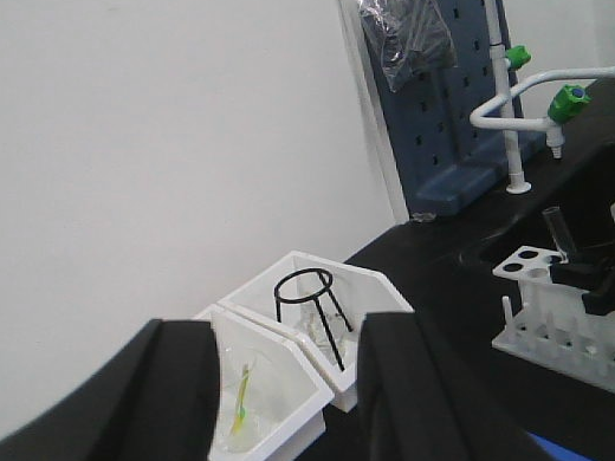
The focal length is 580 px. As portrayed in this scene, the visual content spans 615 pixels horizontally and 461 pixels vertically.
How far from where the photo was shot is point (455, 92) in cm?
118.3

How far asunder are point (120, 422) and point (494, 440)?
5.2 centimetres

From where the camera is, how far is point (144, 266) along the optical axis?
834 mm

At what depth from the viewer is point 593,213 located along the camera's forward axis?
3.965 feet

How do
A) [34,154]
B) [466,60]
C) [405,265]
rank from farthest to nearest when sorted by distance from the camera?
[466,60] → [405,265] → [34,154]

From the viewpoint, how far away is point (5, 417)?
0.74 metres

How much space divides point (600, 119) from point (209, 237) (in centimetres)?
95.9

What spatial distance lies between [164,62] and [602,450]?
69.6 centimetres

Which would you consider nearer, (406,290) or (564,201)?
(406,290)

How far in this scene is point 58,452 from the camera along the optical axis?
73mm

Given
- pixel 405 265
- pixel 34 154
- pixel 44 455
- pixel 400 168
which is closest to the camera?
pixel 44 455

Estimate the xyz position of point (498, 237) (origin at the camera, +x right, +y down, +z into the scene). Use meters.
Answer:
(0.325, 0.010, 1.015)

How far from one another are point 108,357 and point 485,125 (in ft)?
2.27

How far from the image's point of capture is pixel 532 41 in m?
1.41

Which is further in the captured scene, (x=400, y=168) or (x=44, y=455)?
(x=400, y=168)

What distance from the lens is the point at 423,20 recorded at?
1.01 m

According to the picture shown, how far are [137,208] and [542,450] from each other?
0.78m

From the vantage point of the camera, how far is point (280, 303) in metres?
0.80

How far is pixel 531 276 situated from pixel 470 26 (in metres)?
0.66

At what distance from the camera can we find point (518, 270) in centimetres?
75.0

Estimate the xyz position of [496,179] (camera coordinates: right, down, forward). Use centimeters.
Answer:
(36.9, -10.1, 115.9)

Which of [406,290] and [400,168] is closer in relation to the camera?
[406,290]

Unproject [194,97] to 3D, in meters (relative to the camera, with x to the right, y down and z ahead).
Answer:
(-0.164, -0.194, 0.845)
